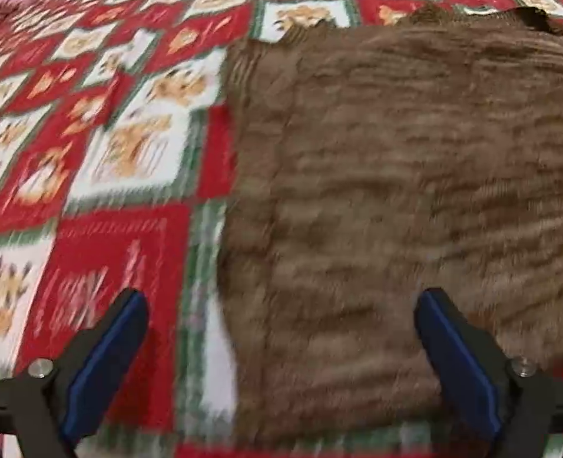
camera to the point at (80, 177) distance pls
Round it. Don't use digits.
Nineteen centimetres.

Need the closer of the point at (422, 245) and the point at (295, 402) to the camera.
The point at (295, 402).

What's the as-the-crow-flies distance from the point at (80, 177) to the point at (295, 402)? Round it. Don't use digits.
Seventeen centimetres.

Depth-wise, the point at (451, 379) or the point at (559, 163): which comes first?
The point at (451, 379).

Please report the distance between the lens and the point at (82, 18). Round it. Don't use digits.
Forty-three centimetres.

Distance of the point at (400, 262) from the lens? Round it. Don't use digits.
Twelve centimetres.

